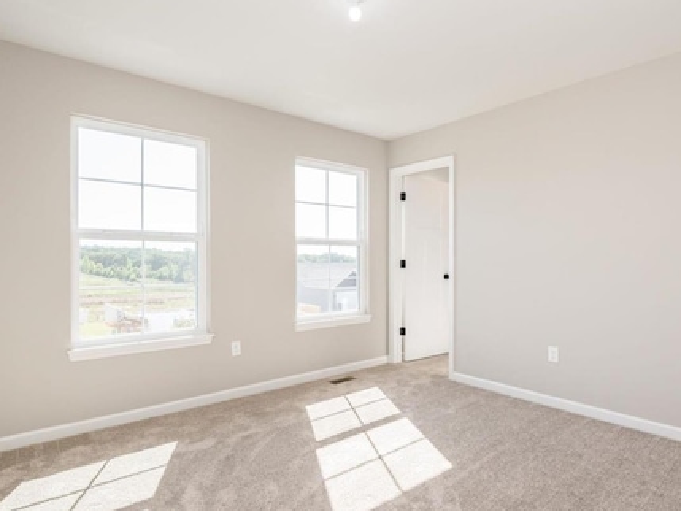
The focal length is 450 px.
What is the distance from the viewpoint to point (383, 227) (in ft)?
16.3

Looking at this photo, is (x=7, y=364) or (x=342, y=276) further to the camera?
(x=342, y=276)

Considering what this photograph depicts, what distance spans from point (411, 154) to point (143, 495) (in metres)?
3.82

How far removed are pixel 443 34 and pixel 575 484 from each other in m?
2.62

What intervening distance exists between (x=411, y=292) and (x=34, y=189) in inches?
141

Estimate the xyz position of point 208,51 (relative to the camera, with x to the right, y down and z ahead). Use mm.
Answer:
(-845, -1312, 2962)

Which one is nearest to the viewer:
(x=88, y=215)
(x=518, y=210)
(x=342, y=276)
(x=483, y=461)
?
(x=483, y=461)

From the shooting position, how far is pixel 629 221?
3102 millimetres

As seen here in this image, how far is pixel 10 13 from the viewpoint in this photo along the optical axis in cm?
256

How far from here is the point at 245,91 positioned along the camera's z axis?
3647mm

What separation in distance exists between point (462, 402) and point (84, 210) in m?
3.19

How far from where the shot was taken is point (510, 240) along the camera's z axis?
3.86 m

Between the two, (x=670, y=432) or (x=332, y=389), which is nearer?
(x=670, y=432)

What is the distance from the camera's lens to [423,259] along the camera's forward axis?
5.18m

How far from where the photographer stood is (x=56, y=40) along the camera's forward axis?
9.33ft

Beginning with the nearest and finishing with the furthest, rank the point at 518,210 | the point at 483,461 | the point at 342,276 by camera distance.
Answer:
the point at 483,461 → the point at 518,210 → the point at 342,276

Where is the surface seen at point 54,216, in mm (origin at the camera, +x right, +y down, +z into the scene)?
(-1861, -249, 3009)

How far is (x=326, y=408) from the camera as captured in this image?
3526 millimetres

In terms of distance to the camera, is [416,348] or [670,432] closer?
[670,432]

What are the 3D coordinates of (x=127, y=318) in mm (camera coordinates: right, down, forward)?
(-1557, 466, 3350)

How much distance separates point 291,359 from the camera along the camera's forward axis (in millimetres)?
4216

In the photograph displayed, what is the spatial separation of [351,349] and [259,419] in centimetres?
160

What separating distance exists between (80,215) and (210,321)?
1.22 metres
